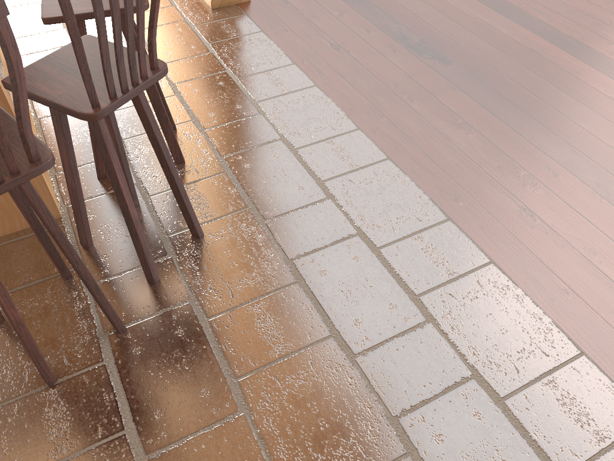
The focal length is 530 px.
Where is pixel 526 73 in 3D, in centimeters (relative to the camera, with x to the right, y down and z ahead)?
(143, -102, 347)

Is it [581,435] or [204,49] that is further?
[204,49]

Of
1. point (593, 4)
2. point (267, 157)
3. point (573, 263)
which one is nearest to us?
point (573, 263)

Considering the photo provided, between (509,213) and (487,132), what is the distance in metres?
0.65

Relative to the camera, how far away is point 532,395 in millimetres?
1934

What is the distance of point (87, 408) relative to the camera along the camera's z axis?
1891 millimetres

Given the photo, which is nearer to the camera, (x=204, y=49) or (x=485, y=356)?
(x=485, y=356)

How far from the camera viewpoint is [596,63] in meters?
3.56

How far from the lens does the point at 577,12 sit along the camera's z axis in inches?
161

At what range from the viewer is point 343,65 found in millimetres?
3526

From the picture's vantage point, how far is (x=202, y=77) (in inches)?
135

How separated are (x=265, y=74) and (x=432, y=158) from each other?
127 centimetres

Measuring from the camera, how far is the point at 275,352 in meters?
2.05

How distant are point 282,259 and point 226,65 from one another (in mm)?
1722

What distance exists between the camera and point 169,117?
9.69 ft

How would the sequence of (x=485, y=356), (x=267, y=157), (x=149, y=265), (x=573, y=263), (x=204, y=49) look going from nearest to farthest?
(x=485, y=356) → (x=149, y=265) → (x=573, y=263) → (x=267, y=157) → (x=204, y=49)

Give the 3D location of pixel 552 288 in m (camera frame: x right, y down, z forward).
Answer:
(1.05, 0.25, 2.27)

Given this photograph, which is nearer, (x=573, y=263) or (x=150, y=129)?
(x=150, y=129)

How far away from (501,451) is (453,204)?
120 cm

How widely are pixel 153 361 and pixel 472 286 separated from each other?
4.40ft

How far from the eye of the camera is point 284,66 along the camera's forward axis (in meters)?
3.52

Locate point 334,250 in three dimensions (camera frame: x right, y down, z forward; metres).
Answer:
(0.13, 0.09, 2.41)

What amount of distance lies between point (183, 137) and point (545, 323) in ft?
6.76
